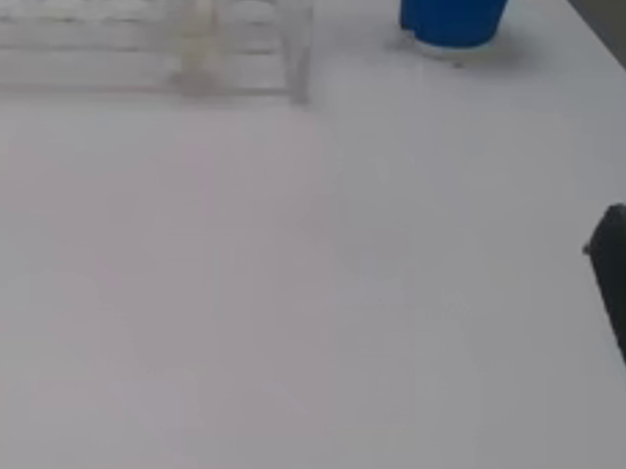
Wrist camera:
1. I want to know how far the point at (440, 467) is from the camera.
0.311 metres
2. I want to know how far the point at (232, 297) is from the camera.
0.366 metres
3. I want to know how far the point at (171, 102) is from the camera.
0.483 metres
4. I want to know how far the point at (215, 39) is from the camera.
0.494 metres
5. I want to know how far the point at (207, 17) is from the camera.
0.481 metres
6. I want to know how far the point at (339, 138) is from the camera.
0.473 metres
